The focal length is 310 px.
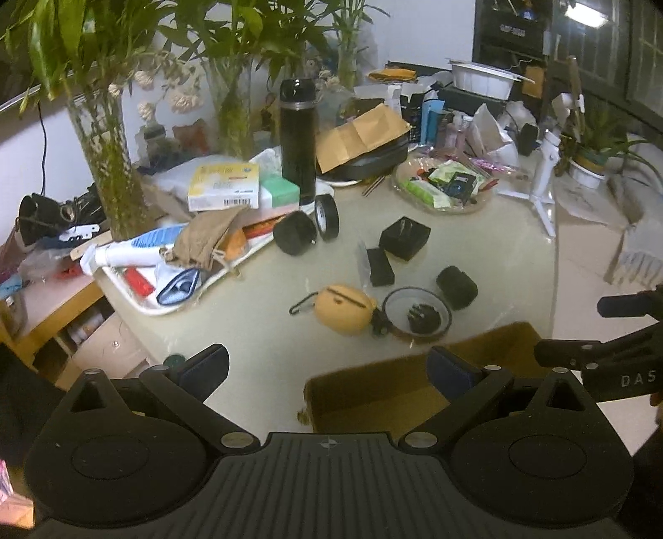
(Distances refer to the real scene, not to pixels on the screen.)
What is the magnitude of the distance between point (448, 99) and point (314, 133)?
584 millimetres

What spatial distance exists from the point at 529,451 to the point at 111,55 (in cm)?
53.6

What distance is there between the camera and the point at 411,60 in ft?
4.186

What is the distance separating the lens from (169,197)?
0.452 meters

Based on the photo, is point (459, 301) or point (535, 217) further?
point (535, 217)

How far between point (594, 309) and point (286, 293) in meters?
1.247

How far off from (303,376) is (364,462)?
28.2 cm

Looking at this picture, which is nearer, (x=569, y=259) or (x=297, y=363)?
(x=297, y=363)

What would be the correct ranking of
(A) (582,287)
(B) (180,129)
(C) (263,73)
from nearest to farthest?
1. (C) (263,73)
2. (B) (180,129)
3. (A) (582,287)

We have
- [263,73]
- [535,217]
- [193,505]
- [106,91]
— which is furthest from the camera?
[263,73]

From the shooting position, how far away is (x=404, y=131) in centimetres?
55.4

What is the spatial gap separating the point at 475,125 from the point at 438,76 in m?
0.375

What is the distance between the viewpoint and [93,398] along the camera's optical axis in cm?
6.8

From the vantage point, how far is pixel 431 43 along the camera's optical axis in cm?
116.6

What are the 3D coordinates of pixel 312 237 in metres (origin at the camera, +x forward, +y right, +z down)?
(0.463, -0.028, -0.047)

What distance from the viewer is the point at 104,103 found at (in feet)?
1.027

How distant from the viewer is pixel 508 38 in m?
0.950

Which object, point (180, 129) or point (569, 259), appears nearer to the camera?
point (180, 129)

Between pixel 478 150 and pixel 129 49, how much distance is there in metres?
0.850

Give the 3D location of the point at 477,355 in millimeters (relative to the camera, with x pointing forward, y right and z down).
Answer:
(285, 149, 88)

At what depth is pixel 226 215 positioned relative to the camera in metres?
0.403

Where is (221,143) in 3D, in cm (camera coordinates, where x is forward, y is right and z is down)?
(55.2, -21.7, -24.9)

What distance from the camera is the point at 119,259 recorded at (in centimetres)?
41.5
